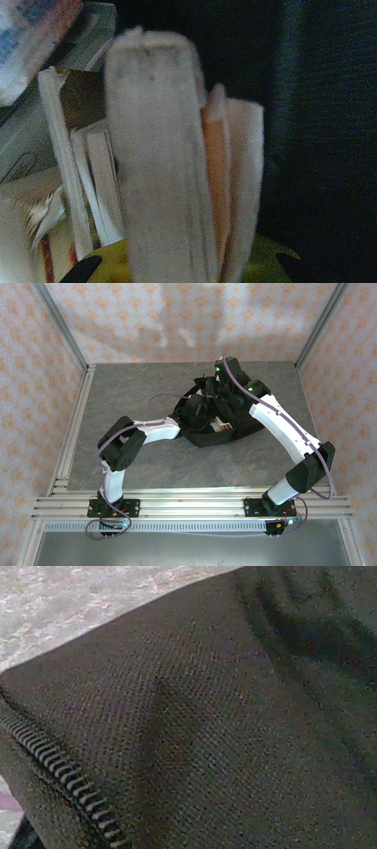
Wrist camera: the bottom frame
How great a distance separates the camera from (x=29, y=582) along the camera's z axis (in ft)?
1.611

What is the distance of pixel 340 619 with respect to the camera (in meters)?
0.253

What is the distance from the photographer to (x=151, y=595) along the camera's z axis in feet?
1.449

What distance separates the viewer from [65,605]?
469 mm

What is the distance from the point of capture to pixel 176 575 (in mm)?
442

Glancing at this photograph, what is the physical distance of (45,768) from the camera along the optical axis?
0.083m

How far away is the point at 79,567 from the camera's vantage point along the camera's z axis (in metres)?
0.477

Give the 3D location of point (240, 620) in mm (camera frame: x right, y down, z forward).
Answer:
(26, -44, 261)

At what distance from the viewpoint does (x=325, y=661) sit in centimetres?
25.8

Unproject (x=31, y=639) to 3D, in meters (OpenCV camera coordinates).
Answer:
(-0.150, -0.065, 0.469)

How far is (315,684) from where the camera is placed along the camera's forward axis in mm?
253
